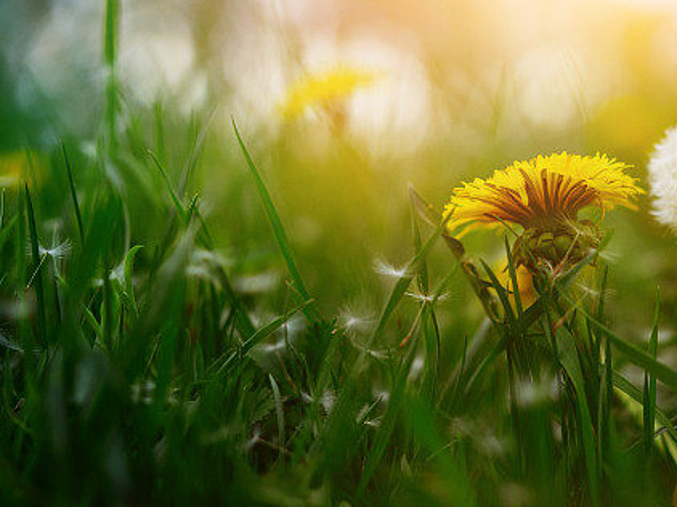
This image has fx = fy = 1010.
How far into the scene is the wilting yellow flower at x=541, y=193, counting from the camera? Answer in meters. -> 0.236 m
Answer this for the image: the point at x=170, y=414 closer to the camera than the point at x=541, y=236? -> yes
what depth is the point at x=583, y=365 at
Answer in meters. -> 0.233 m
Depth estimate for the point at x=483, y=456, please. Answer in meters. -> 0.224 m
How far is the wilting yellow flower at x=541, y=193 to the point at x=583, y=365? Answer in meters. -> 0.041 m
